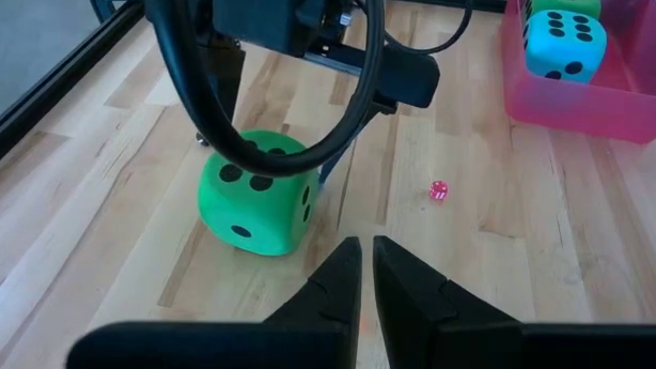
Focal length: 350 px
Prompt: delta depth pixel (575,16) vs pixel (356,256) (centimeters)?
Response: ~30.7cm

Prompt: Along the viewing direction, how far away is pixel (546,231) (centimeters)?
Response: ~32.4cm

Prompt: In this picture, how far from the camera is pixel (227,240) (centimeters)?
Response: ~28.5cm

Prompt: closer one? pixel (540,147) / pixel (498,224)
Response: pixel (498,224)

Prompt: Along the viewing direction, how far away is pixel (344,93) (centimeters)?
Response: ~43.8cm

